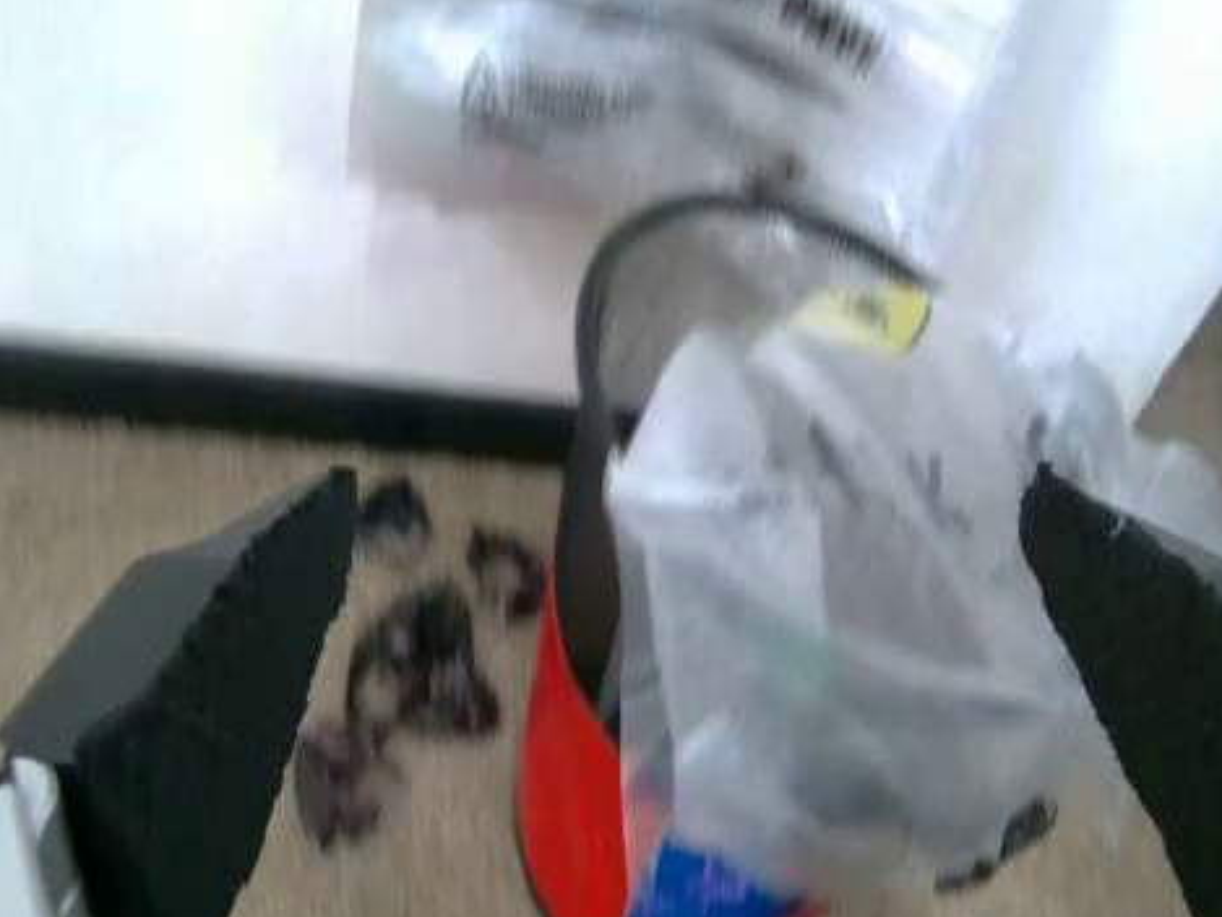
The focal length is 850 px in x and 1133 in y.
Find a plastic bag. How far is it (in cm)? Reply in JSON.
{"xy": [629, 35], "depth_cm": 43.1}
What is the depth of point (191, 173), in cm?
48.3
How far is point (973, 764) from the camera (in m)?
0.28
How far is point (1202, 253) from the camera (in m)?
0.65
